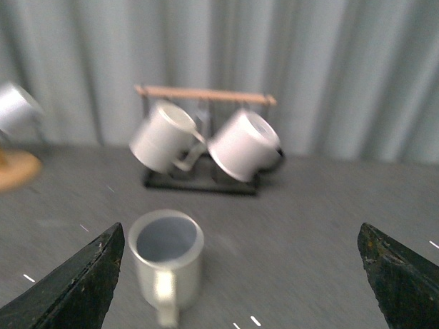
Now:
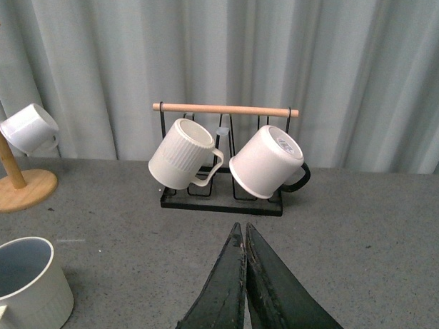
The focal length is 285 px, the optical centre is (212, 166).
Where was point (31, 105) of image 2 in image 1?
[12, 85]
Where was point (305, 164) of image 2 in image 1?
[281, 149]
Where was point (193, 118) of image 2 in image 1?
[175, 103]
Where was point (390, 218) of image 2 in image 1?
[357, 200]
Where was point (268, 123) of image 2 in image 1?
[246, 108]
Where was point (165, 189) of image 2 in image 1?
[148, 171]
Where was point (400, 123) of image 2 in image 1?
[369, 113]
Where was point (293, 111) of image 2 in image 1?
[270, 98]
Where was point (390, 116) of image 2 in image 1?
[361, 106]
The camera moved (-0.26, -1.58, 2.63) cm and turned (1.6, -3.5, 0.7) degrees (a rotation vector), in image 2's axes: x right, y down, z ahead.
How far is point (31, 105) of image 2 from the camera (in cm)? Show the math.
Same point in image 1: (12, 85)
Lens distortion: small
With the camera's turn undone = (12, 85) rotated by (-1.6, 3.5, -0.7) degrees = (37, 99)
Parallax in x = 37 − 31 = 6 px, too small to triangulate
Depth ≈ 50.0 cm
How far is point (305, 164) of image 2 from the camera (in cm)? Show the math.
Same point in image 1: (281, 149)
Lens distortion: small
With the camera's turn undone = (281, 149) rotated by (-1.6, 3.5, -0.7) degrees = (299, 156)
Parallax in y = 156 − 164 = -8 px, too small to triangulate
Depth ≈ 45.9 cm
